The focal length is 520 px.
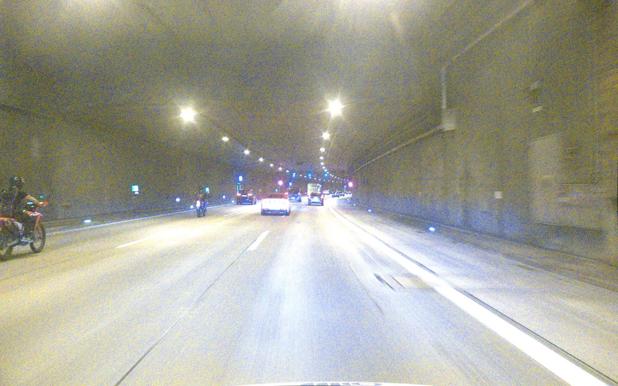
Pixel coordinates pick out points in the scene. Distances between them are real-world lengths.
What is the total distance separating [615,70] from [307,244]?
8.76 meters

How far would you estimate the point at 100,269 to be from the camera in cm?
991

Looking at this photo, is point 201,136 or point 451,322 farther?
point 201,136

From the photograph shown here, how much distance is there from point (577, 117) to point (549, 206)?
228 cm

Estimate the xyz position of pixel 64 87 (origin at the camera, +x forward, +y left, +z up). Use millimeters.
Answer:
(21234, 10194, 4014)

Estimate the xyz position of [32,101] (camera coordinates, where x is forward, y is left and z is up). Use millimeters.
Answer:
(19459, 10564, 3155)

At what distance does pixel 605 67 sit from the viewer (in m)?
9.84

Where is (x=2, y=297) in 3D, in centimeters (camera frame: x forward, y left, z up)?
(736, 442, -146)

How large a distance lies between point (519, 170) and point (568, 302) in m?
7.70

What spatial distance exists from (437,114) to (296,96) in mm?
6008

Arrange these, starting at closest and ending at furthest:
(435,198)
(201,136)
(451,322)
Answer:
(451,322)
(435,198)
(201,136)

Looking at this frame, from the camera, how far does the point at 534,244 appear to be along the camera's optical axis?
13.6 m

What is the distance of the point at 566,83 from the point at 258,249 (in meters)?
8.35

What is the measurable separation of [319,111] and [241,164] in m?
44.8

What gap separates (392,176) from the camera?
116ft

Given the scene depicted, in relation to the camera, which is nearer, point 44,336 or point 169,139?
point 44,336

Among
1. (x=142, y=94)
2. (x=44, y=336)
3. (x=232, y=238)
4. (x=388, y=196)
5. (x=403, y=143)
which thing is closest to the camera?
(x=44, y=336)

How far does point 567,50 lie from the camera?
11.7 meters

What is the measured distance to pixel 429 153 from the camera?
24.7 meters

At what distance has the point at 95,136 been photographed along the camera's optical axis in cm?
2541

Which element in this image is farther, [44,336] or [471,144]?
[471,144]

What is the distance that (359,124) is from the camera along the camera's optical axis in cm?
2926

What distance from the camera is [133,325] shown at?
5.88 meters
